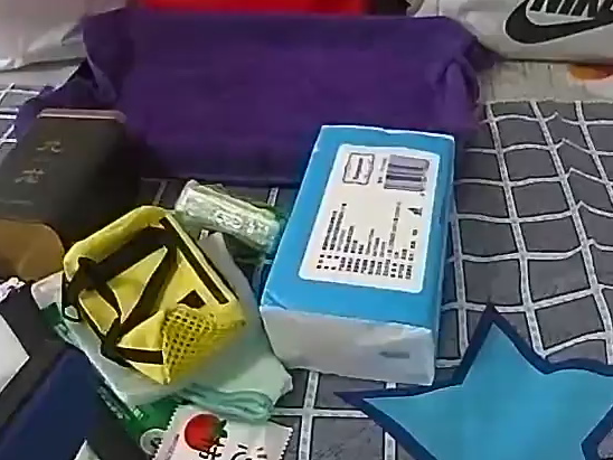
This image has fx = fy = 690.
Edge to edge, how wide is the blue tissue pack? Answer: approximately 0.091 m
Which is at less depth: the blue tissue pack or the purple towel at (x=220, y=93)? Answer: the blue tissue pack
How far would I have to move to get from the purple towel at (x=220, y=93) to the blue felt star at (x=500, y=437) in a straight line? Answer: approximately 0.381 m
